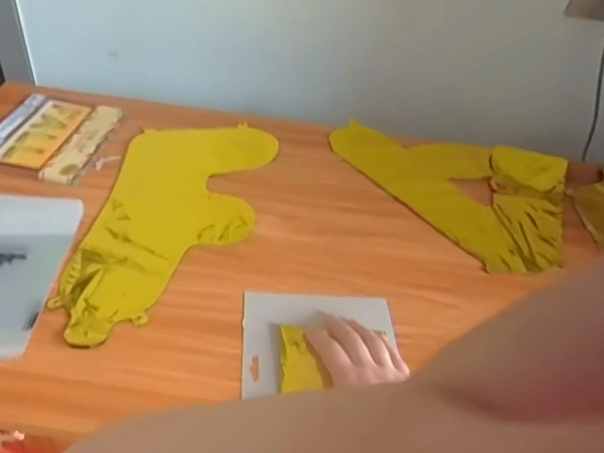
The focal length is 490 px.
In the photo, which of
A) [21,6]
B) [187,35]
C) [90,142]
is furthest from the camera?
[187,35]

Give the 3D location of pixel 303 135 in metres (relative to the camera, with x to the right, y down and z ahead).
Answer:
(0.001, -0.150, 0.810)

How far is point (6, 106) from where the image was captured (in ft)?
2.451

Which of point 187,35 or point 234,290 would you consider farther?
point 187,35

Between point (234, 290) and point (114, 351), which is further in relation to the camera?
point (234, 290)

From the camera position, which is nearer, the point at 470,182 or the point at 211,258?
the point at 211,258

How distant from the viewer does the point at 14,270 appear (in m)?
0.522

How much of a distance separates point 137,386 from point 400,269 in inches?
13.35

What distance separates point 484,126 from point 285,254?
2.114ft

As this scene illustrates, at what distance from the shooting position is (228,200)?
656 mm

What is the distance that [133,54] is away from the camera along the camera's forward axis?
1.074 meters

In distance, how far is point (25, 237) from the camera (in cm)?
54.9

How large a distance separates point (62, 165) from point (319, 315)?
1.355 ft

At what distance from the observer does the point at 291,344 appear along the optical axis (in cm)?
51.6

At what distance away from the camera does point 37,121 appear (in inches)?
28.38

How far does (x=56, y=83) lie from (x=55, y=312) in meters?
0.716

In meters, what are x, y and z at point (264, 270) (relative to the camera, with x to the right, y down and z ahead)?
(-0.046, 0.053, 0.596)

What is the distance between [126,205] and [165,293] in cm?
16.5

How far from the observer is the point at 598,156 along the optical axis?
3.474 ft

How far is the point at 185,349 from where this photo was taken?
495 mm

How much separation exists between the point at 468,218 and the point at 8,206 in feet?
2.010

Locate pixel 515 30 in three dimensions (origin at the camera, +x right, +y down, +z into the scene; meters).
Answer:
(0.387, -0.357, 0.917)

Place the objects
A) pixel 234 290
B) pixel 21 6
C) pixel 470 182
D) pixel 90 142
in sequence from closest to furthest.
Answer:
1. pixel 234 290
2. pixel 90 142
3. pixel 470 182
4. pixel 21 6
